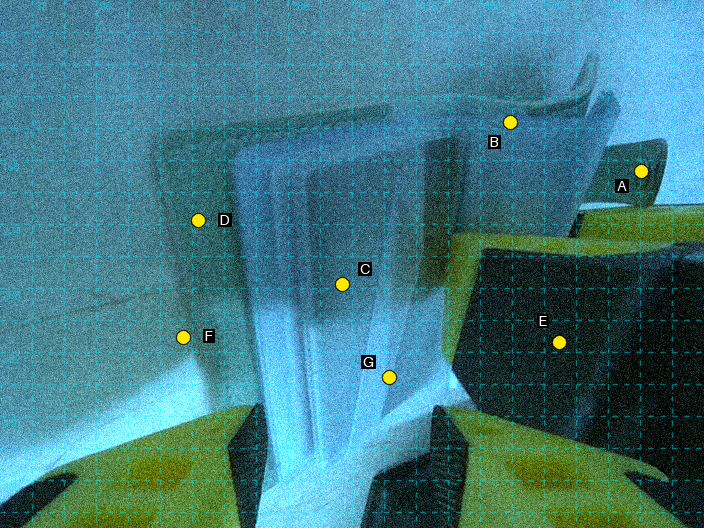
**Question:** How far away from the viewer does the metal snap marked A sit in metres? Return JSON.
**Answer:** {"estimate_m": 0.140}

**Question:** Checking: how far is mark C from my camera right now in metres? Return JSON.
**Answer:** {"estimate_m": 0.111}

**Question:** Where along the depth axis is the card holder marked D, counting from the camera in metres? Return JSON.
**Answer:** {"estimate_m": 0.092}

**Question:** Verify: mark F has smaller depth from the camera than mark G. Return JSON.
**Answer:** {"estimate": true}

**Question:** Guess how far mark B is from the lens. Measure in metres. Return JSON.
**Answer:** {"estimate_m": 0.112}

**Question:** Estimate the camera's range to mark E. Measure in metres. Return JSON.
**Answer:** {"estimate_m": 0.089}

